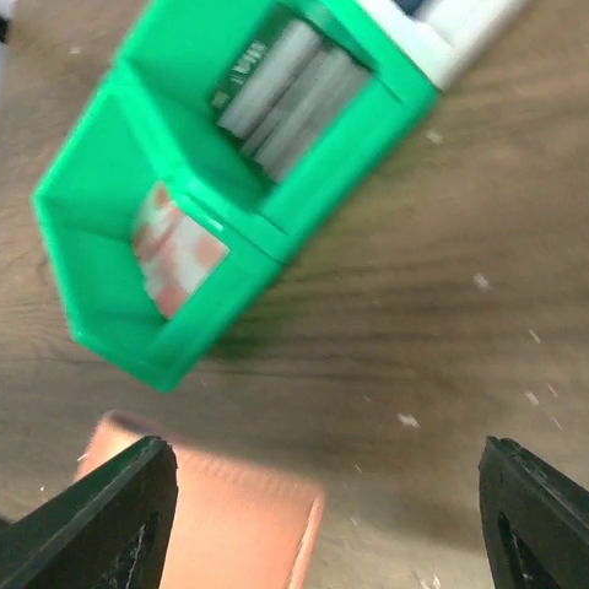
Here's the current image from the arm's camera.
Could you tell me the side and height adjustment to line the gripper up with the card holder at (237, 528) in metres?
0.033 left; 0.084 down
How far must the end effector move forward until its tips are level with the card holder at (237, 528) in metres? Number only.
0.053
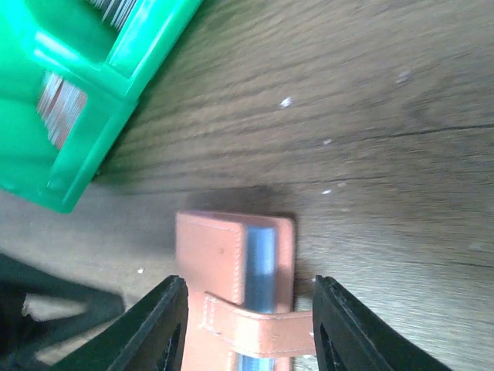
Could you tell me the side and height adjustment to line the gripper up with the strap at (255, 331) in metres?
0.003 right; 0.052 down
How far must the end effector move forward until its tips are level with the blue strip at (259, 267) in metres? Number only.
0.058
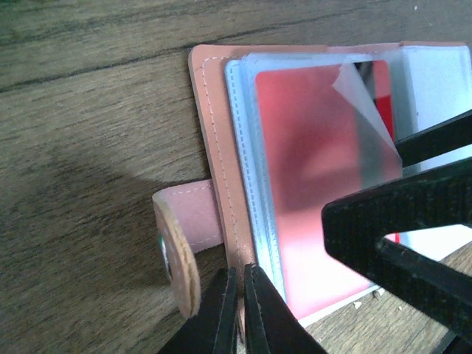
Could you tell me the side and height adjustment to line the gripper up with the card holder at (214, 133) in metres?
0.008 left; 0.047 up
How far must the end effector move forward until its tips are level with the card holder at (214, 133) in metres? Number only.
0.015
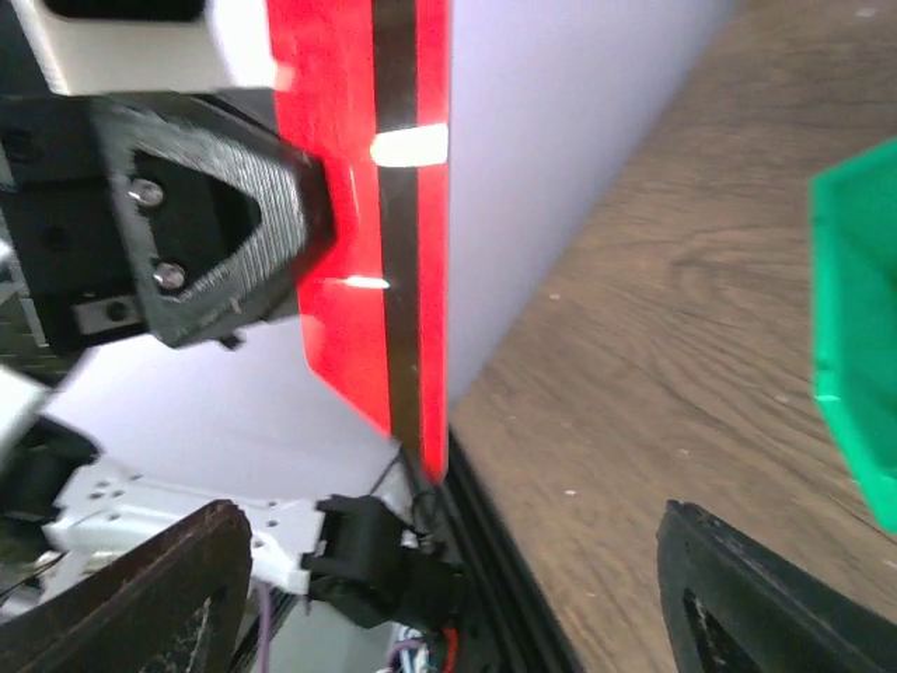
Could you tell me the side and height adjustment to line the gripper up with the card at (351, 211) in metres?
0.019 left; 0.050 up
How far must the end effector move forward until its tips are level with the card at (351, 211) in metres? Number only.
0.027
